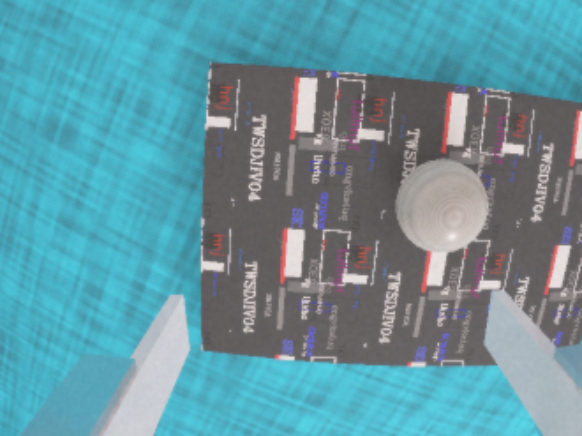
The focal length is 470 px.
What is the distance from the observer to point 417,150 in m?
0.22

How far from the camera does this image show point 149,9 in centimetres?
22.6

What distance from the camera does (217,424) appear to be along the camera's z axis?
0.29 meters

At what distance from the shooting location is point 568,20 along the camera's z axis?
0.21 metres

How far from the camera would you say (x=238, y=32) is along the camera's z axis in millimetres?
227

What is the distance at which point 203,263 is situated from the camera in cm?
24.4

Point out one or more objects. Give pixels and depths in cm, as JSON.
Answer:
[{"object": "book", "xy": [339, 235], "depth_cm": 23.5}, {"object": "ball", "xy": [441, 205], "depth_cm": 18.6}]

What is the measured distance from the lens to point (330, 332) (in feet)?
0.82

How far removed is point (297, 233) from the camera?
9.30 inches
